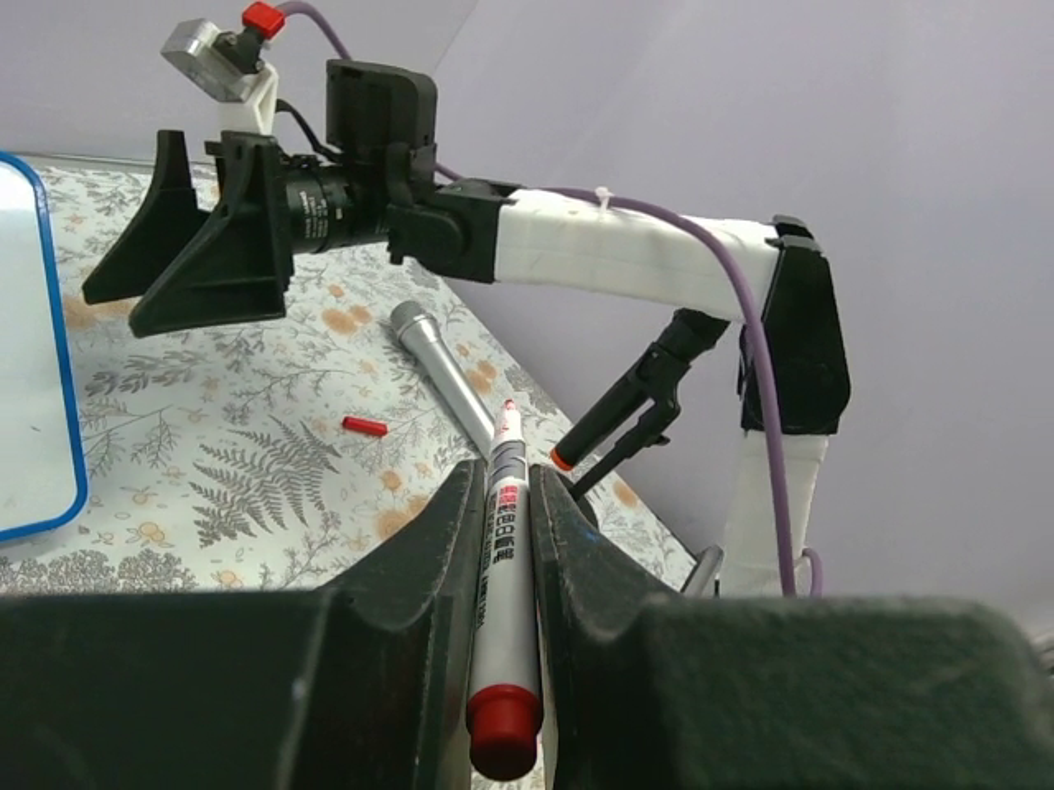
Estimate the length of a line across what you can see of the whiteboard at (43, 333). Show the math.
True size ≈ 19.1 cm
Edge pixels: (43, 191), (43, 529)
Size in the image = 529 − 191 = 338 px
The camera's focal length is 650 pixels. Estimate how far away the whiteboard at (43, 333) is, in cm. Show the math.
Distance from the camera = focal length × true size / size in the image = 650 × 19.1 / 338 = 36.7 cm
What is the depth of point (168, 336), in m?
0.539
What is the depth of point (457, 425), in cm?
70.4
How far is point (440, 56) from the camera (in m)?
0.898
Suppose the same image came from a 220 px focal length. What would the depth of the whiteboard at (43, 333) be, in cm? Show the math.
Distance from the camera = focal length × true size / size in the image = 220 × 19.1 / 338 = 12.4 cm
